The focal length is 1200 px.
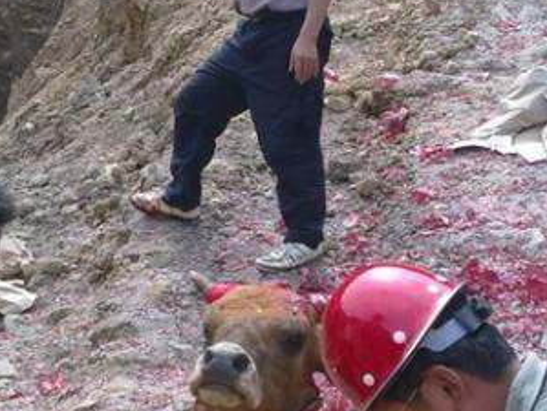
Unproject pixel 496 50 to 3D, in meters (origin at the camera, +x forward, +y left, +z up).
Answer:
(7.89, -1.45, 1.01)

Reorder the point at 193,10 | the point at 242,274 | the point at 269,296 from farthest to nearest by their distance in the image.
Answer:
1. the point at 193,10
2. the point at 242,274
3. the point at 269,296

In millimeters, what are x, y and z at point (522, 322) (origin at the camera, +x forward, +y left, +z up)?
(5571, -1154, -544)

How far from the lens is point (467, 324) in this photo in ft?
7.54

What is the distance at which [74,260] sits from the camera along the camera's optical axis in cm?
724

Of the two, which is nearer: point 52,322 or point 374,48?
point 52,322

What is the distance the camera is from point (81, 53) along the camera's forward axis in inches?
446

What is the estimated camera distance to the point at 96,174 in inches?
328

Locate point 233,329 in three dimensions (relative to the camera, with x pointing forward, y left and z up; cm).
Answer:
(463, 16, -48)

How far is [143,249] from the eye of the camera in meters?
6.76

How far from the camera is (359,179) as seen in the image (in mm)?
7088

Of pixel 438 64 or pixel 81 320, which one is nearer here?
pixel 81 320

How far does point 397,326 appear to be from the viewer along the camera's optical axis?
230 cm

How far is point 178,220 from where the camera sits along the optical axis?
690 cm

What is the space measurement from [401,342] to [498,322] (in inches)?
135

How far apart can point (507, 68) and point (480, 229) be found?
176 cm

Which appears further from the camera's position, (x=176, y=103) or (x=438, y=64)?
(x=438, y=64)

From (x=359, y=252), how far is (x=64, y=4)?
960cm

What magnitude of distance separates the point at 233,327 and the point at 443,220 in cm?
212

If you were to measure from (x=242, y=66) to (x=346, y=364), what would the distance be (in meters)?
3.95

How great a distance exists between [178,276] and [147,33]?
13.6 ft

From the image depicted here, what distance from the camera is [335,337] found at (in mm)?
2402

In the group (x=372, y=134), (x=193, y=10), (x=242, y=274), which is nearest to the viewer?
(x=242, y=274)
